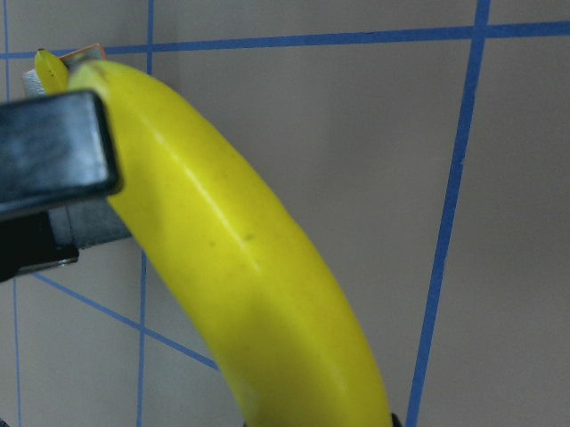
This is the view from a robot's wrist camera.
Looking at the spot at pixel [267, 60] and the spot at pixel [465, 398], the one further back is the spot at pixel [267, 60].
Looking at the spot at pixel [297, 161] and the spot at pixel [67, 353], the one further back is the spot at pixel [67, 353].
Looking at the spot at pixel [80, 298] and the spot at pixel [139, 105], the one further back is the spot at pixel [80, 298].
